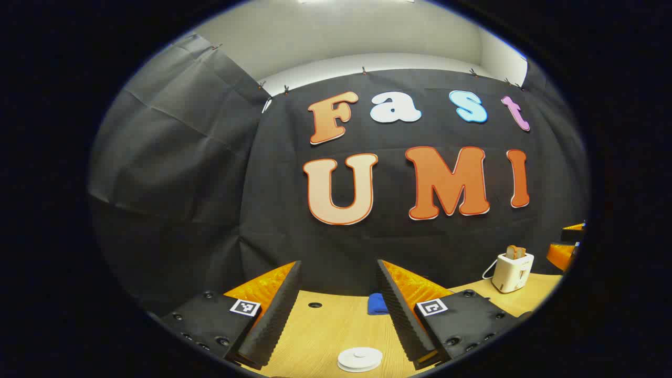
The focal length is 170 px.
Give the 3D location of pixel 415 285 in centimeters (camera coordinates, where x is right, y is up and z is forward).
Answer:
(5.3, -7.2, 8.7)

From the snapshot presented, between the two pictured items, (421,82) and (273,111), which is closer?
(421,82)

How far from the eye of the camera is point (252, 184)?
736 mm

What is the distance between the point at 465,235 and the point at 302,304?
2.320ft

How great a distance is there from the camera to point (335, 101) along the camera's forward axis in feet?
2.446

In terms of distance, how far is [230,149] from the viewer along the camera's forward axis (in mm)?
623

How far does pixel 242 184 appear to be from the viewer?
2.313 feet

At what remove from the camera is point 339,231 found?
644 mm

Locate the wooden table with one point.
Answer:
(325, 335)

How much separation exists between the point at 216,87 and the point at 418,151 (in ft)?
3.195

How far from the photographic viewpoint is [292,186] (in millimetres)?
727

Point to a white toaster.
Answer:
(512, 270)

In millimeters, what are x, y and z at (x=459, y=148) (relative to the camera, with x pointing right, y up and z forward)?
(485, 195, 518)

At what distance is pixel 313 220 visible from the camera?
26.70 inches

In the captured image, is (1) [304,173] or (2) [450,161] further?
(1) [304,173]

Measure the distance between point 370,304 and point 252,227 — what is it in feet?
2.057

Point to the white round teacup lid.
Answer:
[360, 359]

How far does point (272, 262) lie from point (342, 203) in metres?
0.450

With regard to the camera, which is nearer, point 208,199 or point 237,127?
point 208,199

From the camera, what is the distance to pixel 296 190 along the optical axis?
0.719 m
